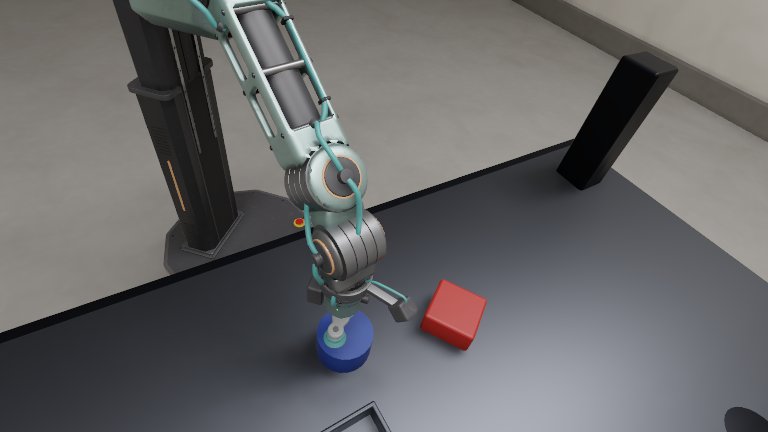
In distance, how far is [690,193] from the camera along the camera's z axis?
8.557 ft

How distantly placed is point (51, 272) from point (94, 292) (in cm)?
21.6

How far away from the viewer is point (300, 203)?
44.2cm

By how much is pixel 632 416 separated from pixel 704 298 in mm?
368

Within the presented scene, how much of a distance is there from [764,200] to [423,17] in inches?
125.61

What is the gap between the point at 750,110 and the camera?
3.26 m

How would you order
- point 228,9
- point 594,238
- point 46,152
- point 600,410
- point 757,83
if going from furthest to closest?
point 757,83 > point 46,152 > point 594,238 > point 600,410 > point 228,9

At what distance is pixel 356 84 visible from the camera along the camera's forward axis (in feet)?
9.81

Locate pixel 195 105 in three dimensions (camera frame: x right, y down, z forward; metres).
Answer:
(-0.535, -0.314, 1.140)

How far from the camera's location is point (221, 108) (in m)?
2.56

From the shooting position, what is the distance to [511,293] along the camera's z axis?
79.1 centimetres

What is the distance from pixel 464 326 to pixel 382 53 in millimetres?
3146

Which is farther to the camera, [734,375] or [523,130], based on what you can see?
[523,130]

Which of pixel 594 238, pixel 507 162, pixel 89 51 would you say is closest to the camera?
pixel 594 238

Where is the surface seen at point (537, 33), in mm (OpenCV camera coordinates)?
(1606, -1909, 4201)

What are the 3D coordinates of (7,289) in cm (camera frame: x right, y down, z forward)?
(-146.5, 28.6, 156.2)

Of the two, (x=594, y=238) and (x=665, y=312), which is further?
(x=594, y=238)

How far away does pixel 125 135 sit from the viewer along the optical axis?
89.05 inches

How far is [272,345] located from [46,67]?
3.04 m

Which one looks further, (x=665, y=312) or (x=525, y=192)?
(x=525, y=192)

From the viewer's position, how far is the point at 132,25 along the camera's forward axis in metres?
0.91

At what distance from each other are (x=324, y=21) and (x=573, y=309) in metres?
3.62

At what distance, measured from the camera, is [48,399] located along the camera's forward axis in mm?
561
